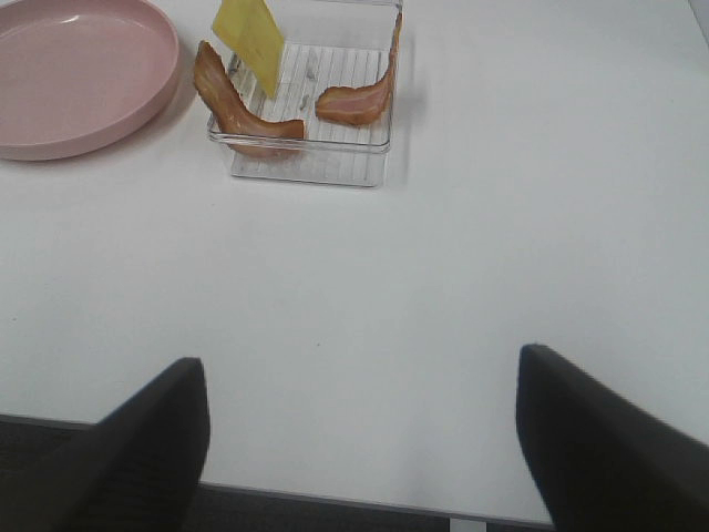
> How far the fingers are from the cheese square at (252, 43)? Reply in plain English.
Estimated at 39.7 centimetres.
